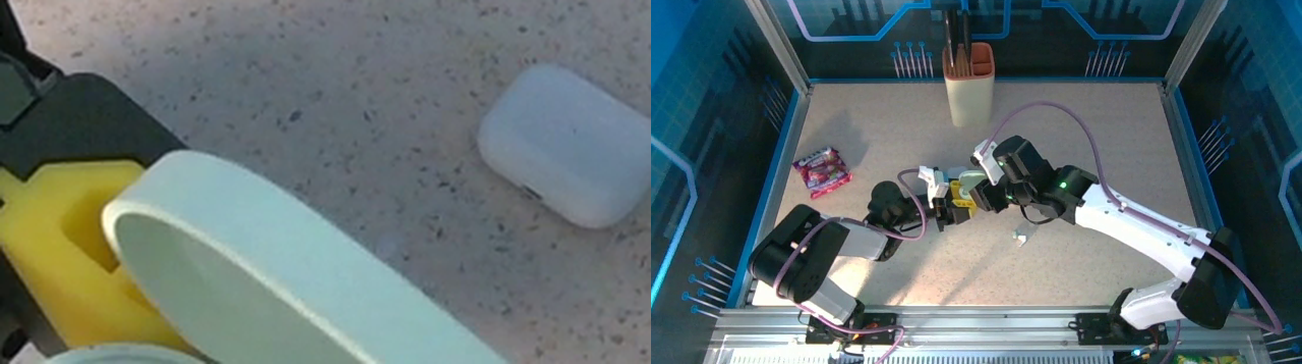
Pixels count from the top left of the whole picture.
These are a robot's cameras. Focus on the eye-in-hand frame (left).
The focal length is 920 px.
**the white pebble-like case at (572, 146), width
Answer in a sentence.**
The real width of the white pebble-like case at (572, 146) is roughly 2.3 in.

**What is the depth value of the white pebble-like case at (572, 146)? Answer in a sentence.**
Seen from the camera, the white pebble-like case at (572, 146) lies at a depth of 12.2 in.

